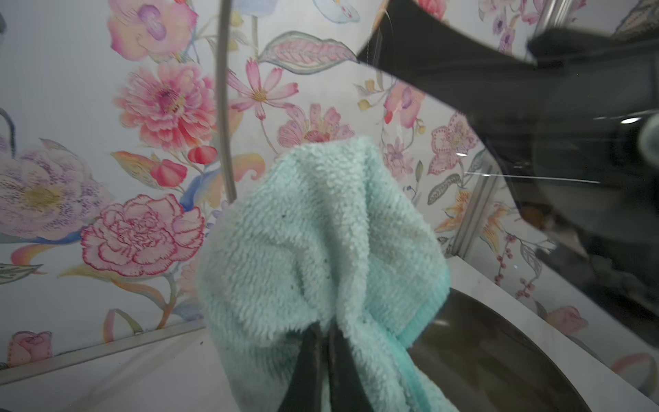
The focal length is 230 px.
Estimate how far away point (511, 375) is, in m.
0.343
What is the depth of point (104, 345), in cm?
37.0
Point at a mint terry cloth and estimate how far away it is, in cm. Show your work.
Pixel: (323, 248)
Edges: (196, 283), (448, 272)
Size in the image = sqrt((448 - 196)^2 + (283 - 272)^2) = 252 px
Actual size: about 9.7 cm
Depth = focal length * actual size / size in the image = 230 * 9.7 / 252 = 8.9 cm
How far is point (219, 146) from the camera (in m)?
0.348
